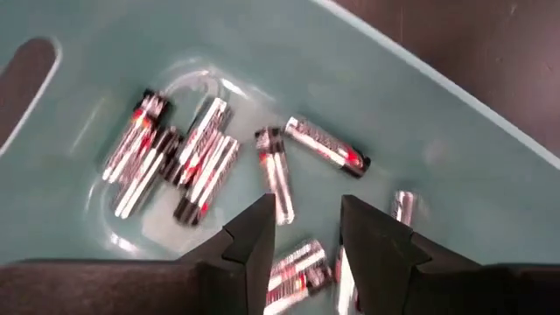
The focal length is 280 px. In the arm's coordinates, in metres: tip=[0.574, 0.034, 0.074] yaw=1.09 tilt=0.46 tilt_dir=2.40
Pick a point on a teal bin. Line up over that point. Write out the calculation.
Teal bin: at (420, 114)
Where the gripper would land: (292, 204)
Gap right in the image ≈ 0.041 m
Gap up in the image ≈ 0.035 m
Image right, in the arm's axes = (cos(yaw), sin(yaw)) = (cos(1.09), sin(1.09)) = (0.462, 0.887)
Image up, in the arm's axes = (-sin(yaw), cos(yaw)) = (-0.887, 0.462)
Move = gap right * image right + gap up * image up = 0.041 * (0.462, 0.887) + 0.035 * (-0.887, 0.462) = (-0.012, 0.053) m
Target = tip + move = (0.574, 0.034) + (-0.012, 0.053) = (0.562, 0.087) m
Distance to move = sqrt((-0.012)^2 + 0.053^2) = 0.054 m
Lined up to begin with (within 0.02 m)? 0.054 >= 0.02, so no
